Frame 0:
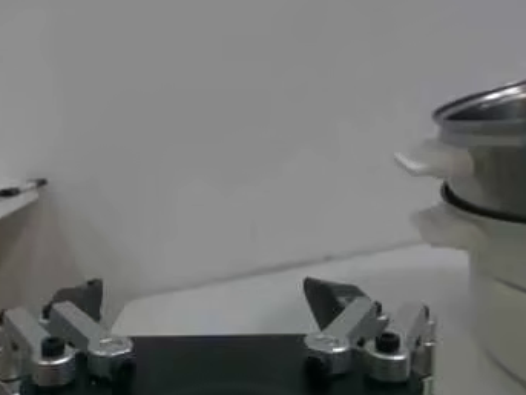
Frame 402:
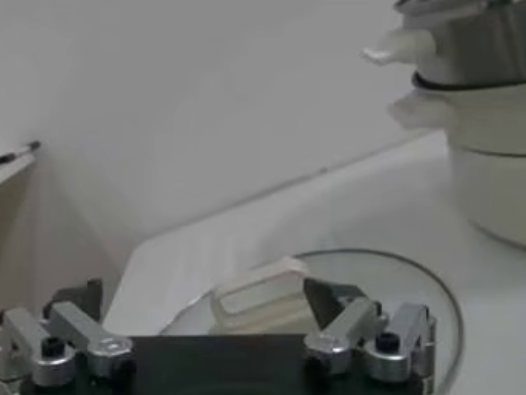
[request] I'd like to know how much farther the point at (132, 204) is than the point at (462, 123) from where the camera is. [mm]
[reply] 379 millimeters.
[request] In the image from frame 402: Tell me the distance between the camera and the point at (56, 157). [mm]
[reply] 777 millimeters.
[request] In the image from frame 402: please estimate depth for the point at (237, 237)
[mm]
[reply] 693 millimeters.
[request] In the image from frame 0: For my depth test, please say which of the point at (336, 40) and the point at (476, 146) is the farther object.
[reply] The point at (336, 40).
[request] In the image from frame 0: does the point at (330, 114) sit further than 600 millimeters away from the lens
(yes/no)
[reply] Yes.
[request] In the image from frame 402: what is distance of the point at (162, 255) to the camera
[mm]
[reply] 728 millimeters.
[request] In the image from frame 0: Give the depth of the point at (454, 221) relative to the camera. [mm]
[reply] 439 millimeters.
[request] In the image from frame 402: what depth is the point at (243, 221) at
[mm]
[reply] 738 millimeters.
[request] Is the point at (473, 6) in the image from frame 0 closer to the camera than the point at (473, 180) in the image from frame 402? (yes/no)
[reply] No.
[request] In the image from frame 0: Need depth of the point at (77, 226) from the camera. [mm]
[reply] 774 millimeters.
